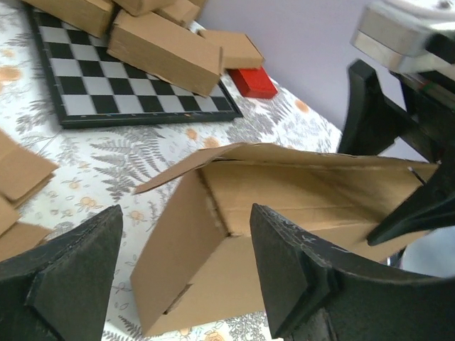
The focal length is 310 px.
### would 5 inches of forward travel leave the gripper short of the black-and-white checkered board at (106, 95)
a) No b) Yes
b

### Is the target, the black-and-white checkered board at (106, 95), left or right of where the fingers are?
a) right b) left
b

